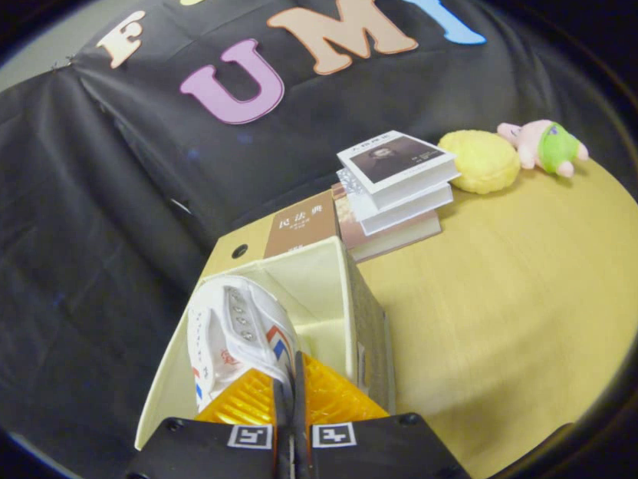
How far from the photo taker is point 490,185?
1.216 feet

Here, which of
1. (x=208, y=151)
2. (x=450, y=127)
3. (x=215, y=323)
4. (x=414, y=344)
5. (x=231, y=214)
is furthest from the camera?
(x=231, y=214)

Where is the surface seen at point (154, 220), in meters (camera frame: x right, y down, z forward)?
(-0.580, -0.089, 0.759)

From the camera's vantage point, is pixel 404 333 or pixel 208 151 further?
pixel 208 151

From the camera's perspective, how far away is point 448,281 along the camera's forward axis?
321 mm

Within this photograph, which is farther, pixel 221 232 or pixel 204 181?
pixel 221 232

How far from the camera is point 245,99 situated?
67.4 cm

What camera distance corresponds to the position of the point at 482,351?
219mm

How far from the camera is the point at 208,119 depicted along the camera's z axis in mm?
713

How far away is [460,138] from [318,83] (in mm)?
470

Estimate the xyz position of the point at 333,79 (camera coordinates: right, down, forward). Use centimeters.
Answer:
(6.2, -55.8, 61.6)

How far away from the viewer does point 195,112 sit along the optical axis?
691 mm

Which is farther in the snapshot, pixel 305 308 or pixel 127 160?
pixel 127 160

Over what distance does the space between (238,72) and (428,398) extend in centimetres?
97.7

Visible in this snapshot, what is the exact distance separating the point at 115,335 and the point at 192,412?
1.779 feet

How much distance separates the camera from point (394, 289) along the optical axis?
351 mm

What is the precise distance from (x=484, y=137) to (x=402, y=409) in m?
0.525

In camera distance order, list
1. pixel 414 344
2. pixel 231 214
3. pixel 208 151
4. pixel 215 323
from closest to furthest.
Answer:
pixel 215 323 < pixel 414 344 < pixel 208 151 < pixel 231 214

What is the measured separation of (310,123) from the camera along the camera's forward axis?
728 millimetres

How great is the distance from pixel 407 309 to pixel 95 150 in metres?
1.063

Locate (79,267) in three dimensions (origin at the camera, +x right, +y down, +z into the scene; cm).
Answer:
(-65.5, 7.1, 45.4)

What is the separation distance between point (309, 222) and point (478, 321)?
15.35 inches

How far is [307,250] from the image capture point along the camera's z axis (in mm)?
240
